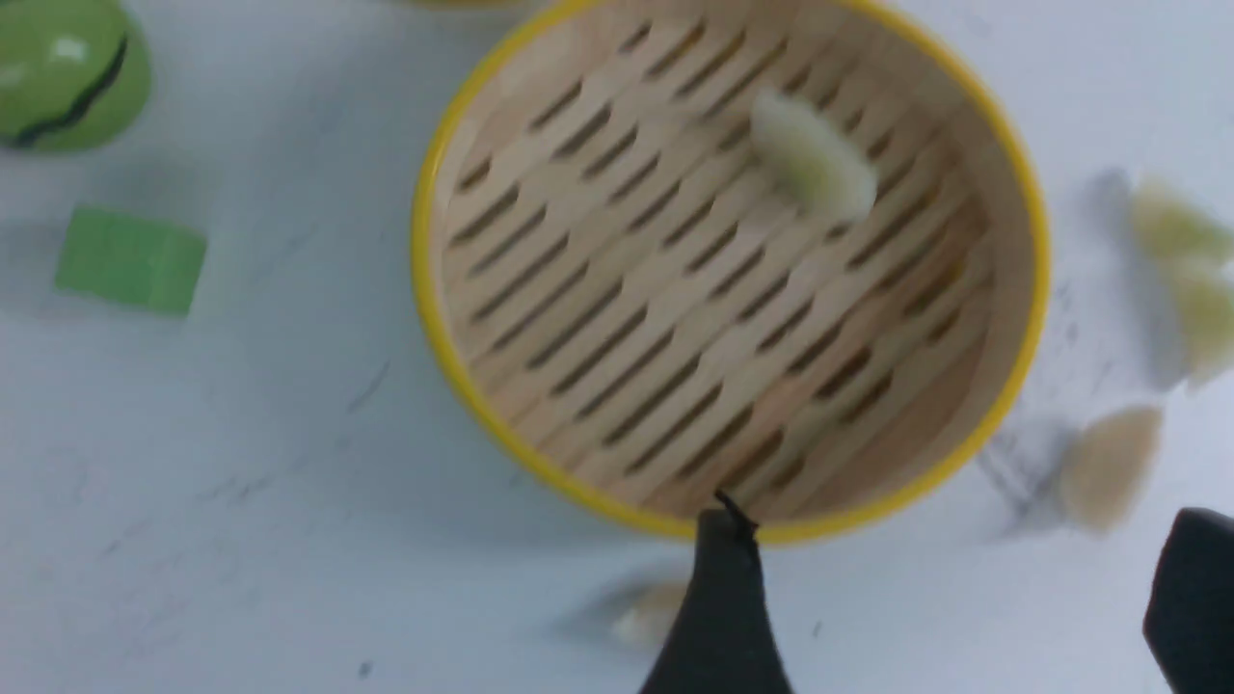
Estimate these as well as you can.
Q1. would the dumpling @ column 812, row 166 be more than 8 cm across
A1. Nope

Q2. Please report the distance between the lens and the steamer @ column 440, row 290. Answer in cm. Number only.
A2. 31.3

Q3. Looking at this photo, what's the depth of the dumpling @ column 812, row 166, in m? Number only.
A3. 0.344

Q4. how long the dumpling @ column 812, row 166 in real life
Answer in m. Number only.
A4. 0.064

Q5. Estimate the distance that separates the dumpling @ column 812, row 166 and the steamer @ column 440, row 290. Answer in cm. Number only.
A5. 15.3

